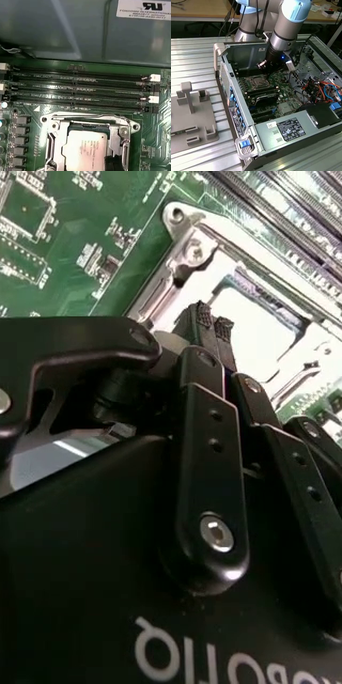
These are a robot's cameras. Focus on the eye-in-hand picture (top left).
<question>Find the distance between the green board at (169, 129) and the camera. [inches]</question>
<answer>7.1 in</answer>
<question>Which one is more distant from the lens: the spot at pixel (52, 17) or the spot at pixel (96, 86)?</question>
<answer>The spot at pixel (96, 86)</answer>
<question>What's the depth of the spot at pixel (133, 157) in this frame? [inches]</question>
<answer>7.1 in</answer>
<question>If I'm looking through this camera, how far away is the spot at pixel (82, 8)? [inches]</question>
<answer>3.4 in</answer>
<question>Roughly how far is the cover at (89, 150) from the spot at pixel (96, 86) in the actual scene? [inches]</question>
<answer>2.5 in</answer>
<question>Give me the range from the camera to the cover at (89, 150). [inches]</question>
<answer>7.0 in</answer>
